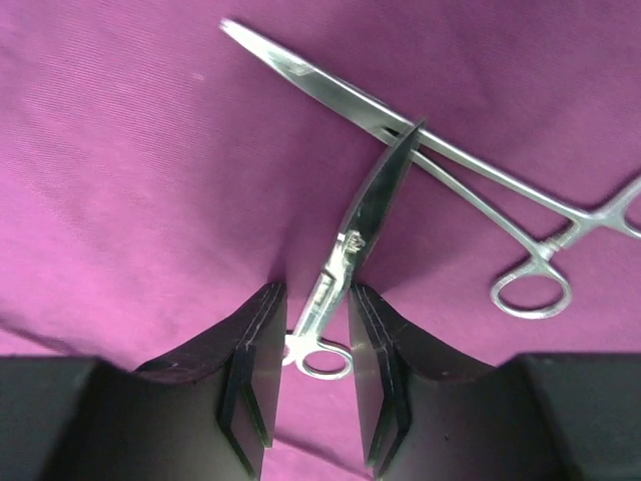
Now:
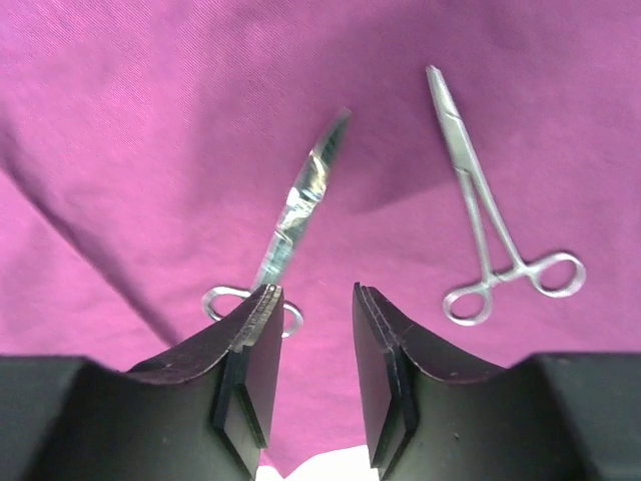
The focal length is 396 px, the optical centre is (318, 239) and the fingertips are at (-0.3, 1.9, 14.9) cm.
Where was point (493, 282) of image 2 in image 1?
[547, 253]
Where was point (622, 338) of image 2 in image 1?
out of view
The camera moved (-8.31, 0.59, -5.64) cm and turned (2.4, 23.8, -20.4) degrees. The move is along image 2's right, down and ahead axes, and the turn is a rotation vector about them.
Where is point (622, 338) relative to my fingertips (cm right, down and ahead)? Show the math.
In image 1: out of view, so can't triangulate
Estimated depth ≈ 22.9 cm
Right of the camera ≈ 17.9 cm
Down from the camera ≈ 5.8 cm
From the fingertips = (right, down, depth) − fingertips = (17.9, 5.8, 22.9) − (-0.3, 1.9, 14.9) = (18.2, 3.9, 8.0) cm
If I closed now, would that point be between the fingertips? no
